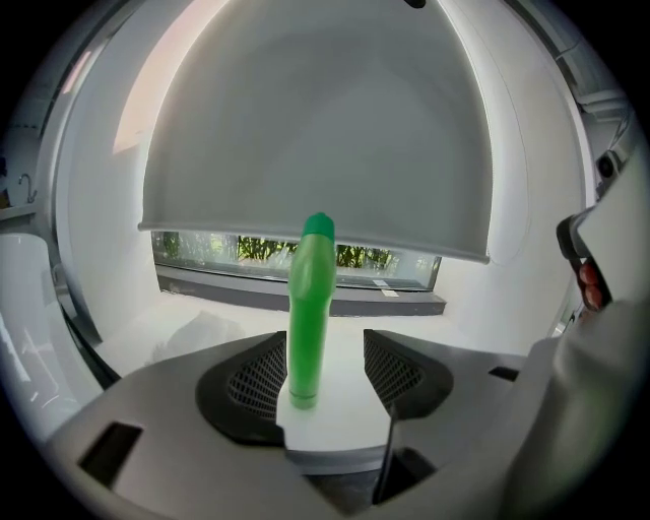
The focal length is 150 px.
For this image, determine the depth of the point at 248,177.
20.2 cm
For this image, determine the depth of the point at 232,216.
21.5 cm
For this image, determine the depth of the point at 371,347.
8.5 cm
For this image, determine the depth of the point at 294,189.
21.0 cm
For this image, determine the depth of the point at 391,280.
51.3 cm
For this image, determine the depth of the point at 329,165.
20.3 cm
Tell me how far into the scene the point at 353,391 sits, measured from the camera.
18.2 cm
